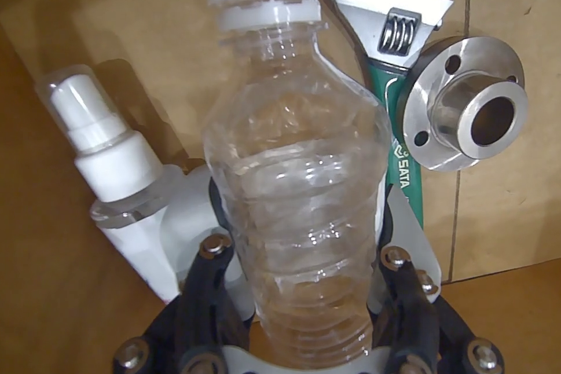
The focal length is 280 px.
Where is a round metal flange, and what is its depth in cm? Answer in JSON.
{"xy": [465, 106], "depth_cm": 10.1}
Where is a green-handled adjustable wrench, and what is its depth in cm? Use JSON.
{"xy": [394, 26], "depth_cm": 10.2}
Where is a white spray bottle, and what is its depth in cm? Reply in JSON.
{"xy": [106, 143], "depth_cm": 10.4}
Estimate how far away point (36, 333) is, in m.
0.096
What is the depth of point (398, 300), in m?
0.082
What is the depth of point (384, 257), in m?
0.098
